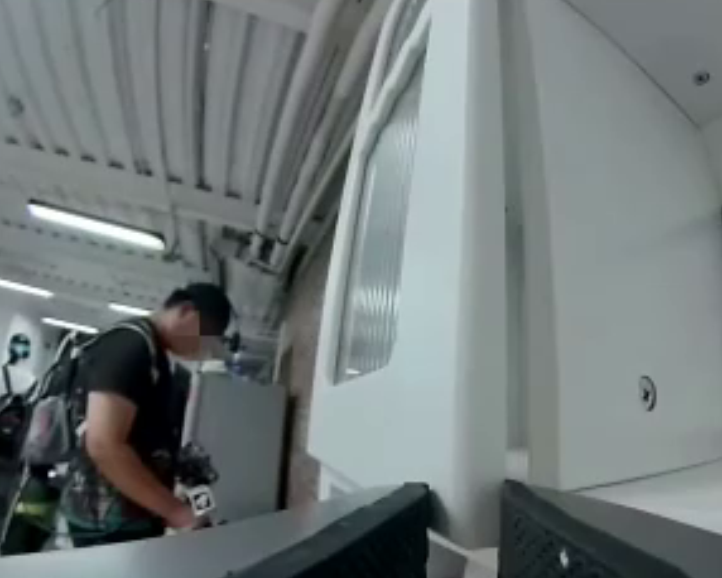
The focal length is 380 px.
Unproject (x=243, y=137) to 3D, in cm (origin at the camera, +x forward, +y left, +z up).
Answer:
(238.6, 76.5, 94.8)

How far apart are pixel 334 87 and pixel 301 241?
152.0 centimetres

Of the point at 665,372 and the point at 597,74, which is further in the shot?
the point at 597,74

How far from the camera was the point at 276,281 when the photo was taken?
139.67 inches

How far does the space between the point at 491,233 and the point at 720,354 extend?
178 millimetres

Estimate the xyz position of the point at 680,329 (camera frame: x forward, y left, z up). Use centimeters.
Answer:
(14.5, -15.5, -1.9)

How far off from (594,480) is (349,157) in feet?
6.171

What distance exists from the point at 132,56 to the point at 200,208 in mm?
1327

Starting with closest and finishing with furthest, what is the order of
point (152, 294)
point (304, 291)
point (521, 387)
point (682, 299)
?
point (521, 387)
point (682, 299)
point (304, 291)
point (152, 294)

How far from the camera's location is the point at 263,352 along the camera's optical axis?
2.977 metres

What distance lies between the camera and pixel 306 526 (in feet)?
0.266

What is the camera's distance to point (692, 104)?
0.785 ft

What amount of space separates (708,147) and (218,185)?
10.290 feet

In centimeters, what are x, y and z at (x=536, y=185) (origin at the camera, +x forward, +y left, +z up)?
(13.3, -6.6, 4.1)

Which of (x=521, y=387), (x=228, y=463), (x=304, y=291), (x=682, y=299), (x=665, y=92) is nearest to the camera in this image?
(x=521, y=387)

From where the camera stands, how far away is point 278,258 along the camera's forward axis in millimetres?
3016

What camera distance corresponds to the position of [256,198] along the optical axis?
3.034 metres

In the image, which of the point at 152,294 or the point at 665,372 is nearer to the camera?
the point at 665,372

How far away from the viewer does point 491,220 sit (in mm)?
122

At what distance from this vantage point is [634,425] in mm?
118

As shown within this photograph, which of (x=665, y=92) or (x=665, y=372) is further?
(x=665, y=92)

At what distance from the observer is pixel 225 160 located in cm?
264.3

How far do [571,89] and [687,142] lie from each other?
0.555 ft
